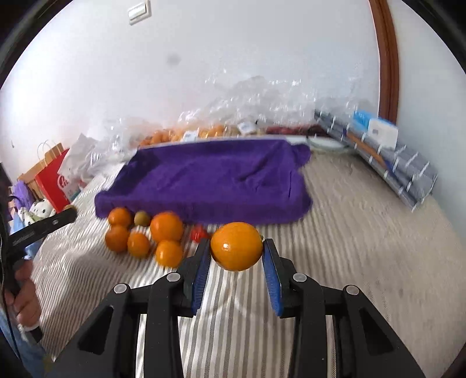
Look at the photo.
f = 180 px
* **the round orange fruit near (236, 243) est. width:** 3 centimetres
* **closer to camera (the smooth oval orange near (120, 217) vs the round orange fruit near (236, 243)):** the round orange fruit
